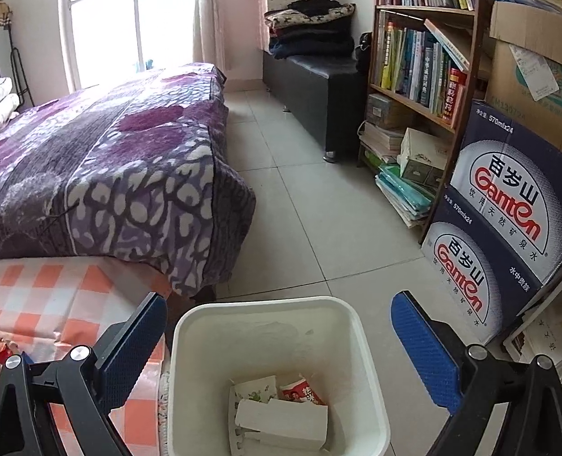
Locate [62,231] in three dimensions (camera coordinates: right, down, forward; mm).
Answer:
(-397, 10, 386)

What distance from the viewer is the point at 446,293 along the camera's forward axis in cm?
64.0

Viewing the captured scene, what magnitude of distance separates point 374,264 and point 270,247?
0.964 feet

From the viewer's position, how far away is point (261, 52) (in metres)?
1.99

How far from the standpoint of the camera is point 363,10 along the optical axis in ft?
3.72

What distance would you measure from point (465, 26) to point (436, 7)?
110mm

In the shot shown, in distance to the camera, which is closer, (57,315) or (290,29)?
(57,315)

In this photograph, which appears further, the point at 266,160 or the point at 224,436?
the point at 266,160

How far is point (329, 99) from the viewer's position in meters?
0.93

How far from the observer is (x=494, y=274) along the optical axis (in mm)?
471

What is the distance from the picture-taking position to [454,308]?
0.60m

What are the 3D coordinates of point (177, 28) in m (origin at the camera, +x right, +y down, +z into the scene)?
(-0.874, -1.674, 1.762)

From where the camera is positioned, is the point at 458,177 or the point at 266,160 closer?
the point at 458,177

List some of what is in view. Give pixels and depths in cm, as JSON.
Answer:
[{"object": "torn carton", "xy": [281, 424], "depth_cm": 37.5}, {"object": "white bin", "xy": [375, 428], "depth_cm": 22.3}, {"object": "red wrapper", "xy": [303, 393], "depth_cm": 41.8}]

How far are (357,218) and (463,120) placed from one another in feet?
1.52

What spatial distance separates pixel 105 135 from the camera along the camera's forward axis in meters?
0.55

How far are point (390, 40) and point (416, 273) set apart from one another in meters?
0.75

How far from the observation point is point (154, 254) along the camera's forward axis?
422 millimetres
